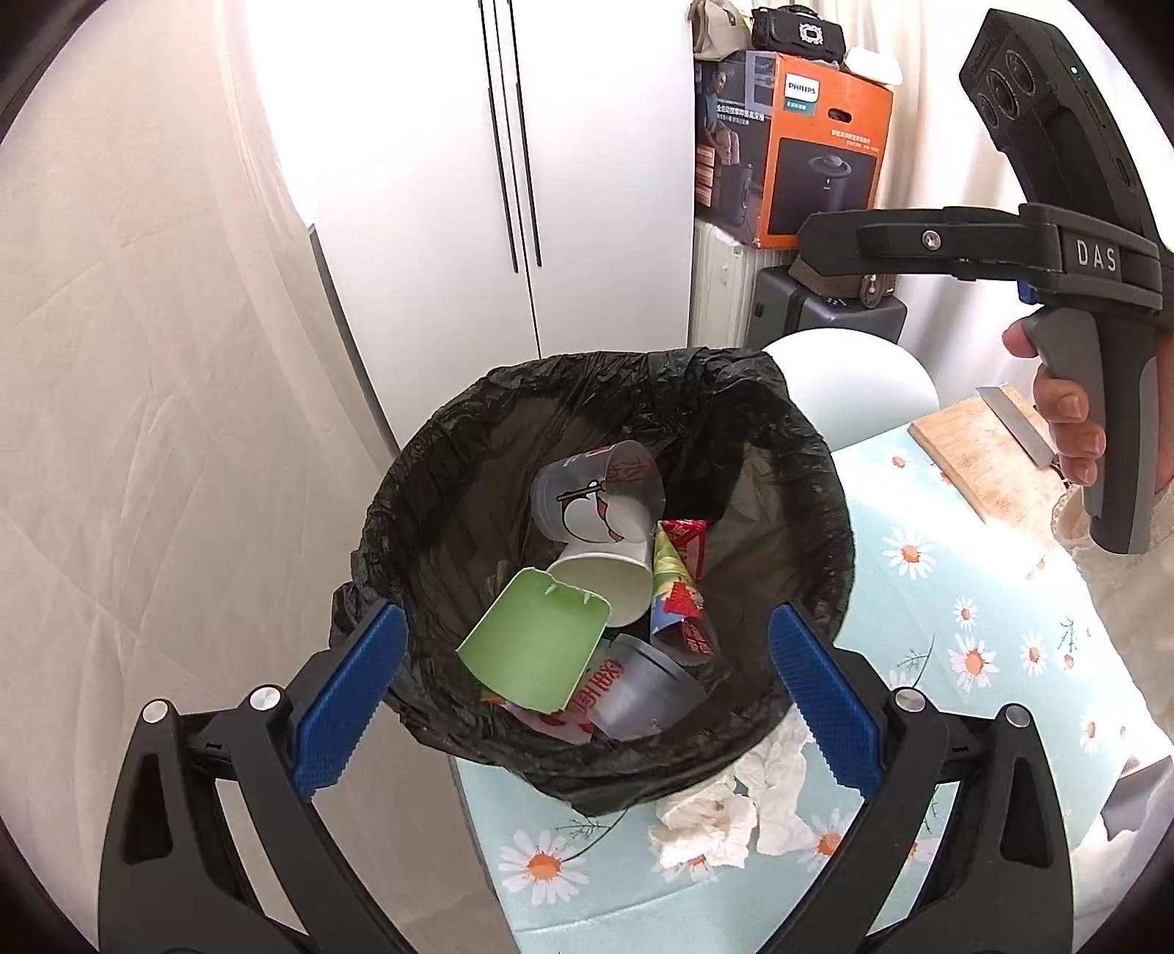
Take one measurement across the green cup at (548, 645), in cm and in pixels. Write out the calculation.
Physical span ≈ 7.2 cm
Edge pixels: (486, 610), (587, 667)
Apparent span = √((587 - 486)² + (667 - 610)²) = 116 px
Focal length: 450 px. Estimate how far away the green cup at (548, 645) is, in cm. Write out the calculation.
Distance = focal length · physical span / apparent span = 450 · 7.2 / 116 = 27.9 cm
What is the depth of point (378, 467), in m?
1.105
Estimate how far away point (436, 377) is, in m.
1.228
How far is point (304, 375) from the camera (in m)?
0.679
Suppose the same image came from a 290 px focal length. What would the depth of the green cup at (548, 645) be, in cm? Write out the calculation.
Distance = focal length · physical span / apparent span = 290 · 7.2 / 116 = 18.0 cm
